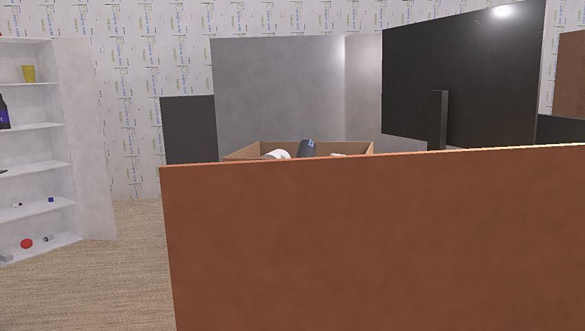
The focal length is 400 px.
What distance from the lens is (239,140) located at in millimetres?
1775

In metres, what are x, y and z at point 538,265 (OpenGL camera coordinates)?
(0.520, -0.212, -0.844)

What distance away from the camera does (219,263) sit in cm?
78.1

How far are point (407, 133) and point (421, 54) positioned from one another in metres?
0.27

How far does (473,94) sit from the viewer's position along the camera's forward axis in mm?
1128

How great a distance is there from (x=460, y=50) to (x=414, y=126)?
302 millimetres

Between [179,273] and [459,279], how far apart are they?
574 mm

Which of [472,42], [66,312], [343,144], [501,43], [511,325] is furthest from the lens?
[66,312]

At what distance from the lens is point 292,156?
1386 millimetres

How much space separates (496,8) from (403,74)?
39.2 centimetres

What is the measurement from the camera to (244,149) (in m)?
1.27

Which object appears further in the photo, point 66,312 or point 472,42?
point 66,312

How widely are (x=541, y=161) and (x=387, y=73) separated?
0.77 metres

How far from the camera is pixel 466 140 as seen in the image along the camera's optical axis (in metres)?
1.17

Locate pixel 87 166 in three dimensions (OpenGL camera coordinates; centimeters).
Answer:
(-136.7, -0.7, -266.2)

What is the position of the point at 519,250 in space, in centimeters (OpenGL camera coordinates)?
(47.2, -17.7, -83.3)

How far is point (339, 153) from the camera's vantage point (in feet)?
4.39

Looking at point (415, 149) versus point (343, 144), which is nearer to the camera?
point (343, 144)

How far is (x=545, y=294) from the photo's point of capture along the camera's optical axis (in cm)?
86.1

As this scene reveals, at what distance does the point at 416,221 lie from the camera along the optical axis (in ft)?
2.62

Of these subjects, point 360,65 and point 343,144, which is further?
point 360,65

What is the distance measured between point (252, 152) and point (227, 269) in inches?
24.11

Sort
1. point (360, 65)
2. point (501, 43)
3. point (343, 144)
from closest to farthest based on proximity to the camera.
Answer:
point (501, 43) → point (343, 144) → point (360, 65)
